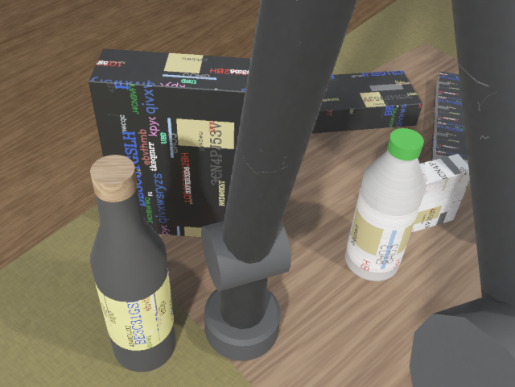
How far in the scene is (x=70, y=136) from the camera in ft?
6.253

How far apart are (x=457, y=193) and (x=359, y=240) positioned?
142 mm

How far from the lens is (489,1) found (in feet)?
0.386

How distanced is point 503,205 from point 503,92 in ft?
0.077

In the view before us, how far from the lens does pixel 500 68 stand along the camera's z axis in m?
0.118

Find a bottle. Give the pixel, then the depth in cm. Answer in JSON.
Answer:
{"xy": [386, 208], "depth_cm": 55.2}

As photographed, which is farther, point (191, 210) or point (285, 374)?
point (191, 210)

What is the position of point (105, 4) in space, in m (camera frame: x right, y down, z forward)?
(-0.653, -0.812, 2.519)

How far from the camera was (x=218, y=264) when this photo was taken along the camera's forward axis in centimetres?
45.9

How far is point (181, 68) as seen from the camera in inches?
21.22

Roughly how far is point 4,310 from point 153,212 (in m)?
0.178

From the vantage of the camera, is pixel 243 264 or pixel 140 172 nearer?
pixel 243 264

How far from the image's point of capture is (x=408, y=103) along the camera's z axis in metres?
0.793

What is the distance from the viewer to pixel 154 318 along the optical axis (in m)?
0.493

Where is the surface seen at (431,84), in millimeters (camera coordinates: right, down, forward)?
(266, -167, 895)

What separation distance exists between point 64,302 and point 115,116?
7.87 inches

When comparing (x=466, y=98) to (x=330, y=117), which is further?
(x=330, y=117)

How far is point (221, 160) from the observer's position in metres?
0.577
